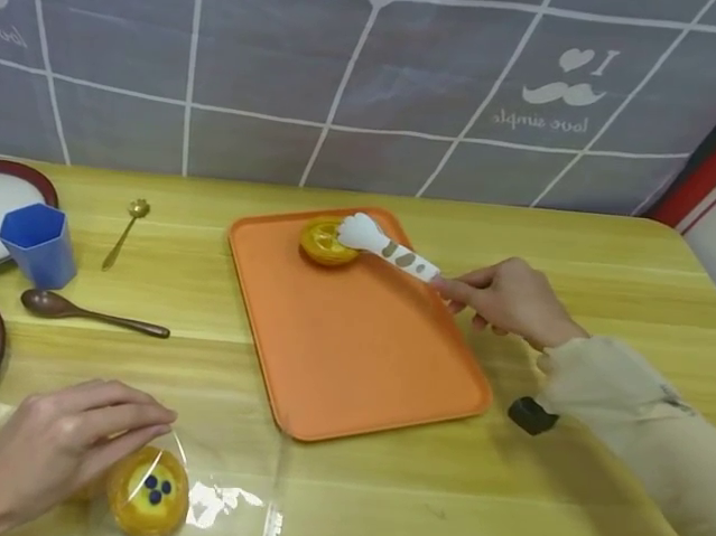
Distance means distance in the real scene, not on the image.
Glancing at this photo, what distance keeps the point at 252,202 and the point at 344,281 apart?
6.75 inches

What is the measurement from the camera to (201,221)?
0.621m

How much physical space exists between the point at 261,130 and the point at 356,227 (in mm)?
166

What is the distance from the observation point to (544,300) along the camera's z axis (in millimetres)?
488

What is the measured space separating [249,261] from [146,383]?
0.195 metres

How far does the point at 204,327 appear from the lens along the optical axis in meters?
0.529

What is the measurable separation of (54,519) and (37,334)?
19.4cm

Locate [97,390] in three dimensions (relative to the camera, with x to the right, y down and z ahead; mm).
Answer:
(-172, 93, 325)

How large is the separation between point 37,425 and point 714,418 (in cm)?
60.2

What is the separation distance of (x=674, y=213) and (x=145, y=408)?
0.763m

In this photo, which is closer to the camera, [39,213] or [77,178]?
[39,213]

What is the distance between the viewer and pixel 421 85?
0.567m

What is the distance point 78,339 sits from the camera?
47.9 cm

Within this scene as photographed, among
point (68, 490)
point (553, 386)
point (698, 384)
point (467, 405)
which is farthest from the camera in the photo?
point (698, 384)

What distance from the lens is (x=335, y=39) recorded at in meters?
0.495

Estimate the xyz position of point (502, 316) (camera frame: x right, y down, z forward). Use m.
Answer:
(0.121, 0.046, 0.495)

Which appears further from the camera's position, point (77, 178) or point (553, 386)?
point (77, 178)

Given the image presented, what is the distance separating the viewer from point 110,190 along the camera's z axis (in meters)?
0.625

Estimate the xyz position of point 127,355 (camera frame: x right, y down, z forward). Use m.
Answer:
(-0.224, 0.097, 0.482)

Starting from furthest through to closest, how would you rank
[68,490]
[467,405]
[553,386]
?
1. [467,405]
2. [553,386]
3. [68,490]

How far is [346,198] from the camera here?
2.310ft

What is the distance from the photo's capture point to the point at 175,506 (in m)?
0.399

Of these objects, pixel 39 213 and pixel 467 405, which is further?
pixel 467 405
